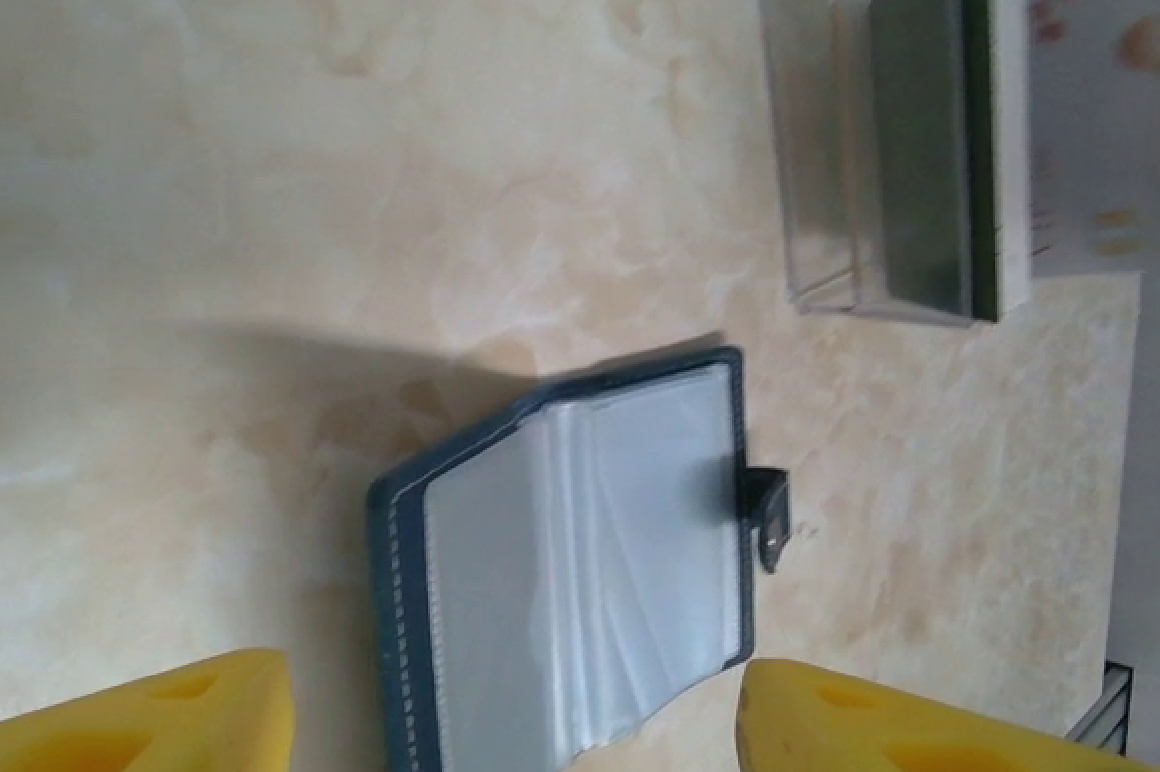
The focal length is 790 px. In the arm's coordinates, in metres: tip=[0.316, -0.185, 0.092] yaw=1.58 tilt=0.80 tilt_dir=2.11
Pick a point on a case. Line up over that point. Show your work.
Case: at (566, 550)
Spot straight below the gripper: (249, 554)
Error right in the picture: about 0.077 m
Error up in the picture: about -0.010 m
Picture right, in the arm's axes = (cos(yaw), sin(yaw)) = (cos(1.58), sin(1.58)) = (-0.009, 1.000)
Picture up, in the arm's axes = (-sin(yaw), cos(yaw)) = (-1.000, -0.009)
Move = error right * picture right + error up * picture up = 0.077 * (-0.009, 1.000) + (-0.010) * (-1.000, -0.009) = (0.009, 0.077) m
New position = tip + move = (0.316, -0.185) + (0.009, 0.077) = (0.325, -0.108) m
Length of the move = sqrt(0.009^2 + 0.077^2) = 0.078 m
Lined up to begin with (within 0.02 m)? 0.078 >= 0.02, so no
